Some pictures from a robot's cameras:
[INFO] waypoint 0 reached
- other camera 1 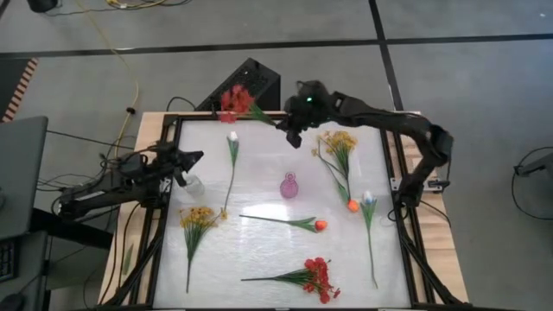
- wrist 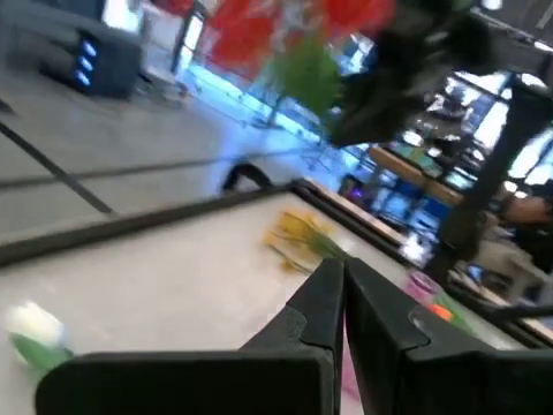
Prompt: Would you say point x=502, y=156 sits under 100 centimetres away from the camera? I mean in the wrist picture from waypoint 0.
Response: Yes

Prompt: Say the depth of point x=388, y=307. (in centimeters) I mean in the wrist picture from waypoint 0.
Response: 7.1 centimetres

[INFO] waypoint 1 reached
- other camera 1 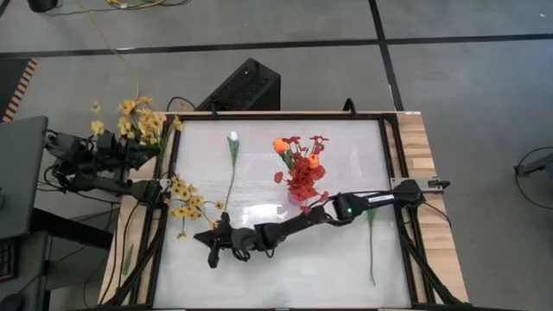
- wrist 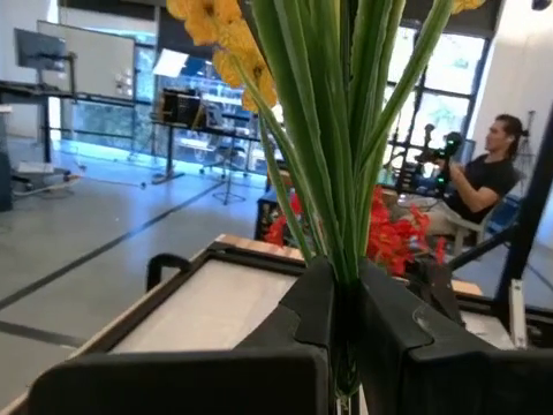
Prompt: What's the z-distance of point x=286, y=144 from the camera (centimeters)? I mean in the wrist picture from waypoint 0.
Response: 418.9 centimetres

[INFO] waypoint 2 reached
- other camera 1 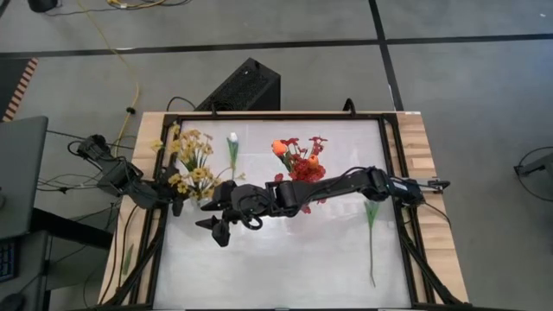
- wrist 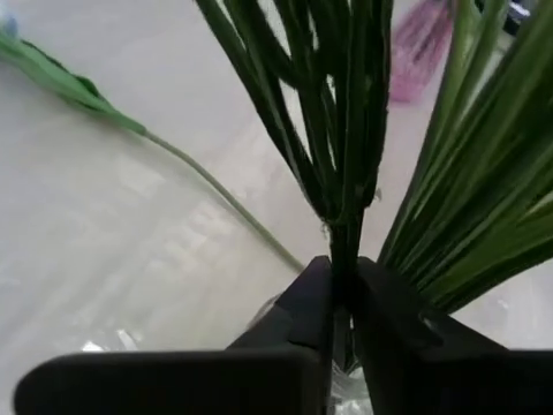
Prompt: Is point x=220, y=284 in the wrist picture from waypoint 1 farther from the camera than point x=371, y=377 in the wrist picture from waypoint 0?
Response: Yes

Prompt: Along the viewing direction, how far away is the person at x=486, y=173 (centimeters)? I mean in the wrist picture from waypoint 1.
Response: 251.1 centimetres

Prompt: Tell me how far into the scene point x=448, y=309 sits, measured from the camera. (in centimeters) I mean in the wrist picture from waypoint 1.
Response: 50.5 centimetres

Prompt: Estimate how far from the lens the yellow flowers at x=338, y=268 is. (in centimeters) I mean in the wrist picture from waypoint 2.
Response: 9.6 centimetres

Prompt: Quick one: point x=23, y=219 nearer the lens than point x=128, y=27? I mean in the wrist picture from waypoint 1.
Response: Yes

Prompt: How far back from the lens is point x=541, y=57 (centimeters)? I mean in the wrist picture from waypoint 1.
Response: 373.4 centimetres

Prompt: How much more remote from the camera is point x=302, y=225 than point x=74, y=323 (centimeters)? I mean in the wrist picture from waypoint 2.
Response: 7.5 centimetres

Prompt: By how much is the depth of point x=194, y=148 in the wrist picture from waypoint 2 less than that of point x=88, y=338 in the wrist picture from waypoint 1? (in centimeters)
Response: 149.9 centimetres

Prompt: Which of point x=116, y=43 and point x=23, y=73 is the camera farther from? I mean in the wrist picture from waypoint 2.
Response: Point x=116, y=43

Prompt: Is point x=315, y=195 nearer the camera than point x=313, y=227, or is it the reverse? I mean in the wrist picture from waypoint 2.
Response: Point x=315, y=195

